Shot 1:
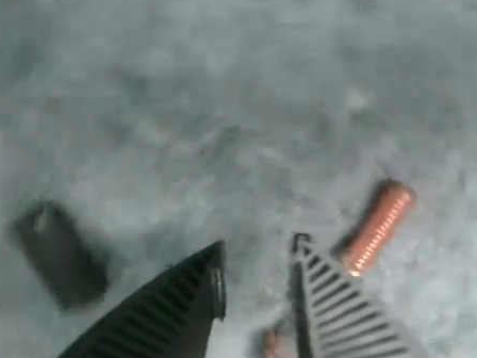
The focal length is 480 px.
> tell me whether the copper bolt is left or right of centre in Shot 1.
right
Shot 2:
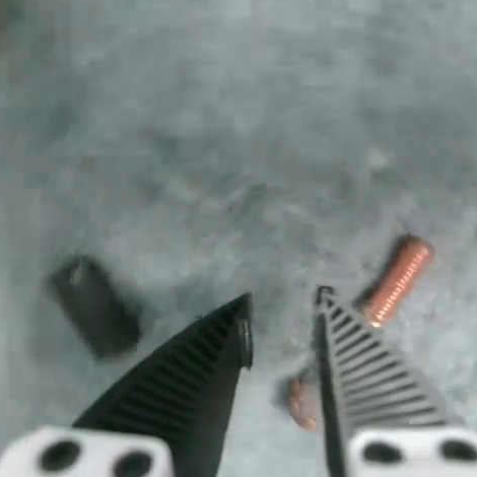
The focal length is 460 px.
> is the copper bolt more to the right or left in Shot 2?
right
